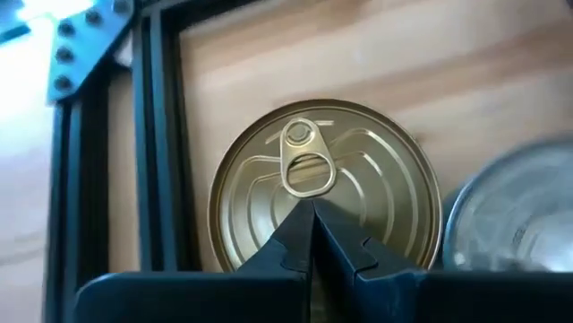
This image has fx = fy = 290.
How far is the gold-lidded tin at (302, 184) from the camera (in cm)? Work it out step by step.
True span ≈ 7.7 cm
Edges: (212, 186), (436, 183)
Span in the image = √((436 − 212)² + (186 − 183)²) = 224 px
Depth = focal length × true span ÷ span in the image = 290 × 7.7 ÷ 224 = 10.0 cm
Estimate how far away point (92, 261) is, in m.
0.126
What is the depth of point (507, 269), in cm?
7.9
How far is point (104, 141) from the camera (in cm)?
14.4
